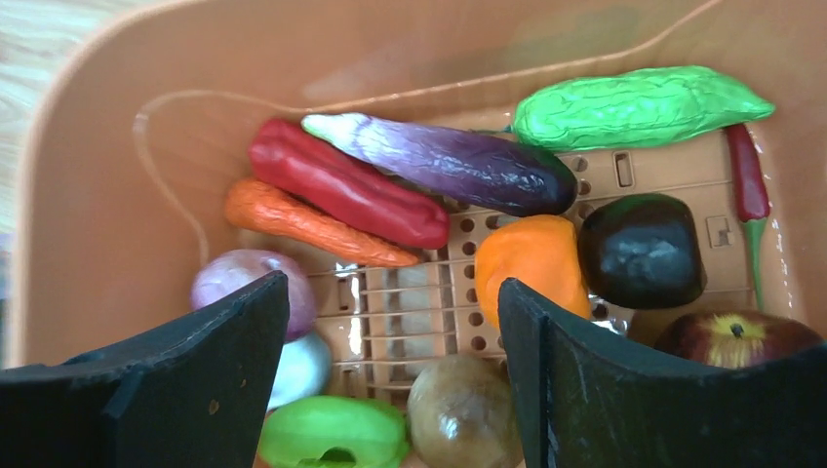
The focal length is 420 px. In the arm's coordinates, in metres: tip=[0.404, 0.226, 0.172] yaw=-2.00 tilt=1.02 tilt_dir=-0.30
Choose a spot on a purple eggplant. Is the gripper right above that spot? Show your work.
Purple eggplant: at (497, 175)
Going straight down, the gripper lands at: (444, 283)
Offset right in the image: about 0.037 m
Offset up in the image: about 0.062 m
Image right, in the arm's axes = (cos(yaw), sin(yaw)) = (cos(-2.00), sin(-2.00)) = (-0.416, -0.909)
Image up, in the arm's axes = (-sin(yaw), cos(yaw)) = (0.909, -0.416)
Move = offset right * image right + offset up * image up = 0.037 * (-0.416, -0.909) + 0.062 * (0.909, -0.416) = (0.041, -0.059) m
Goal = tip + move = (0.404, 0.226) + (0.041, -0.059) = (0.445, 0.167) m
Distance to move = sqrt(0.041^2 + (-0.059)^2) = 0.072 m
Lined up (within 0.02 m)? 0.072 >= 0.02, so no
